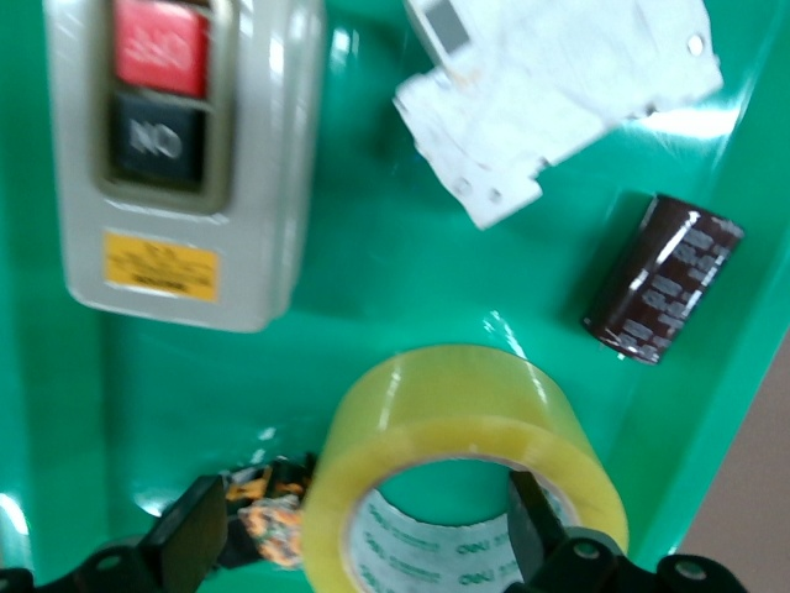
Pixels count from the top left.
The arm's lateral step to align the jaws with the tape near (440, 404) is 0.024m right.
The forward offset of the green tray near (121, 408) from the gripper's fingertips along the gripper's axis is 0.038m.
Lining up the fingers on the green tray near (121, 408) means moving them 0.107m left and 0.014m up.
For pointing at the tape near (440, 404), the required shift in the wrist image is up.
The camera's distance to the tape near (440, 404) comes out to 0.153m.
